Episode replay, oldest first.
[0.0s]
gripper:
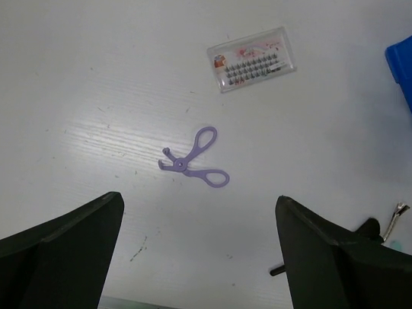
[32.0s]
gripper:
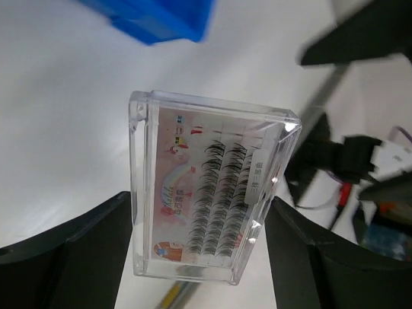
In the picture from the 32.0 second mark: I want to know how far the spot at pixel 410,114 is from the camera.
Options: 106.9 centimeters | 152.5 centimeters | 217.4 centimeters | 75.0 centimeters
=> 75.0 centimeters
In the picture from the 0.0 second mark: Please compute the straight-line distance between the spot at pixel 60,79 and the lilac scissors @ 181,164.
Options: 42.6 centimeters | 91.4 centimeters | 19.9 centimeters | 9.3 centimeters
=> 19.9 centimeters
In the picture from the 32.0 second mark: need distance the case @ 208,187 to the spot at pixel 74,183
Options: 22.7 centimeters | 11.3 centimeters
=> 22.7 centimeters
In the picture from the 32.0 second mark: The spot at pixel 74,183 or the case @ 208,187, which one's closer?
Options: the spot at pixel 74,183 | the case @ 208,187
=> the case @ 208,187
